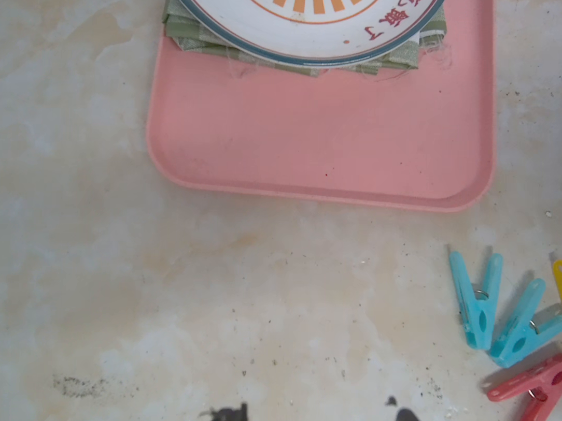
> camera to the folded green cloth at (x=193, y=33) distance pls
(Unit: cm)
22.3 centimeters
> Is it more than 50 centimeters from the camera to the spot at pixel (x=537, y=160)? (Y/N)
N
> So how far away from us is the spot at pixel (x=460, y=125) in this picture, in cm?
22.6 centimeters
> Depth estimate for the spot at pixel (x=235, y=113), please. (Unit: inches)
9.1 inches
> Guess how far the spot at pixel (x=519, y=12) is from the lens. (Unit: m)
0.241 meters
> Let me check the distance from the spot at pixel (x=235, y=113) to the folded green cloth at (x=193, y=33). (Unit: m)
0.051 meters
